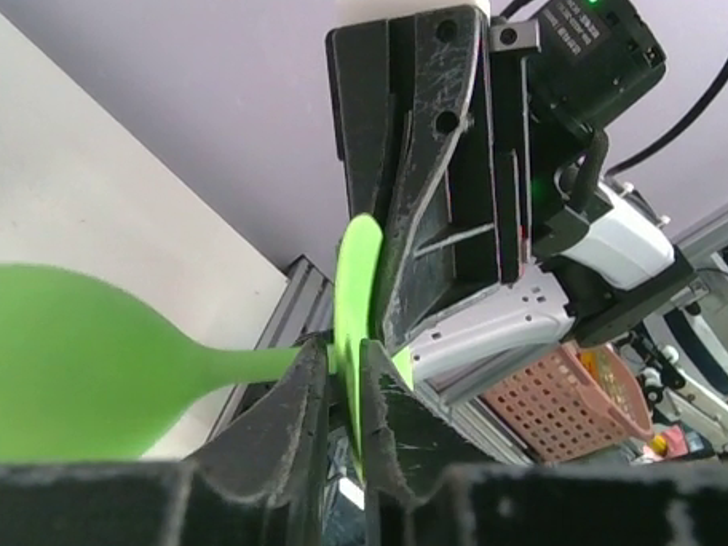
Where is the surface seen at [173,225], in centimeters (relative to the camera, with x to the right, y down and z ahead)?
(-21.7, -5.4, 70.3)

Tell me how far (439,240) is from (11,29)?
700 millimetres

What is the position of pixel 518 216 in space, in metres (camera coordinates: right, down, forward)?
(0.057, -0.021, 0.233)

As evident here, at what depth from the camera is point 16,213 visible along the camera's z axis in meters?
0.550

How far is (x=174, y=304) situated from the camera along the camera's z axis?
631 millimetres

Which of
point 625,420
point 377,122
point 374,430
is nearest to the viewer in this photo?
point 374,430

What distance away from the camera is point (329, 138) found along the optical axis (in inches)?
30.33

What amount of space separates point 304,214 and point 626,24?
1.924 ft

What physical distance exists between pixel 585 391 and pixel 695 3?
1.774 feet

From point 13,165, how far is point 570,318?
0.536 metres

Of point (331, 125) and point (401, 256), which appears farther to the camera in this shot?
point (331, 125)

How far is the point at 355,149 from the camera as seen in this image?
0.693ft

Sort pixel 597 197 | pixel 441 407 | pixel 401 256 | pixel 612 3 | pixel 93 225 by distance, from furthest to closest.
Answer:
1. pixel 441 407
2. pixel 93 225
3. pixel 597 197
4. pixel 612 3
5. pixel 401 256

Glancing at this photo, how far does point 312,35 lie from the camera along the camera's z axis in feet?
2.342

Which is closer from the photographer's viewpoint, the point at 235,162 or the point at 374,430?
the point at 374,430

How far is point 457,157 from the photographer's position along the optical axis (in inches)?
8.94

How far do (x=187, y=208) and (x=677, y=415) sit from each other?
1.189 metres

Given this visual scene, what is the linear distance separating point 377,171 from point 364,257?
0.150 feet

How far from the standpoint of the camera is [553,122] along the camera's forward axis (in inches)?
12.28

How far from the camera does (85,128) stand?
2.264 feet

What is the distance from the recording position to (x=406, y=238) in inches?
7.30

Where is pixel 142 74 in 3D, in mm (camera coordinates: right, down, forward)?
(-273, -246, 760)

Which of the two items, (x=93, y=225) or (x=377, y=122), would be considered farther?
(x=93, y=225)
